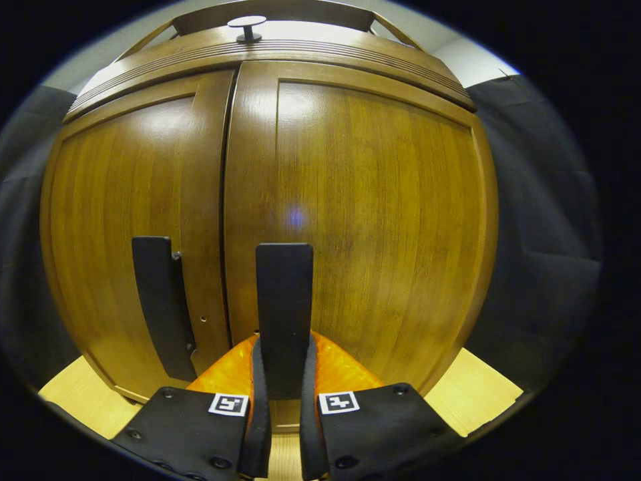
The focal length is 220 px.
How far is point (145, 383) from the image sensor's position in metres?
0.13

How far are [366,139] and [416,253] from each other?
105 mm

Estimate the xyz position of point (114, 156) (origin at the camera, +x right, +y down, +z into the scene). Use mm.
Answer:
(-166, -84, 100)

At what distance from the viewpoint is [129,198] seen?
0.11 meters

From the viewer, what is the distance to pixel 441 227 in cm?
16.0

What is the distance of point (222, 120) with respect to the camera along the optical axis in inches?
4.48

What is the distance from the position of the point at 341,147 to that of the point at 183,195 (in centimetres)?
11.4

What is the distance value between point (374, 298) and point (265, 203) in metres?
0.11

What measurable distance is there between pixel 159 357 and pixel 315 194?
176 mm

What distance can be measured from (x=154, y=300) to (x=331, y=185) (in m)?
0.14

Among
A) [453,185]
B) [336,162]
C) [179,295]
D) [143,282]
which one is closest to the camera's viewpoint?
[143,282]

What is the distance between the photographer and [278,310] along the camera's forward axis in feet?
0.34

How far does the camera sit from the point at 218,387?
0.06 metres

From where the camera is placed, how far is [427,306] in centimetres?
16.9

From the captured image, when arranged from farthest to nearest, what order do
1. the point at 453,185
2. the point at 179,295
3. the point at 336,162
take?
the point at 453,185 → the point at 336,162 → the point at 179,295

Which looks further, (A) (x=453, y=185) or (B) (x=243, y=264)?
(A) (x=453, y=185)

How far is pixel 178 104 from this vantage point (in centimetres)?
10.8

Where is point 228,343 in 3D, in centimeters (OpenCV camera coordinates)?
(-6.9, 9.3, 13.8)

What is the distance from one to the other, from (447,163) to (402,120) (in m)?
0.06

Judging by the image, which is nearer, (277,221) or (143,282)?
(143,282)

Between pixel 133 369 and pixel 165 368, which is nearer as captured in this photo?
pixel 165 368

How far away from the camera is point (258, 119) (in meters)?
0.12

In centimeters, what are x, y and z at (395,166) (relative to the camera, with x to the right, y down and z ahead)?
(5.9, -6.3, 14.5)
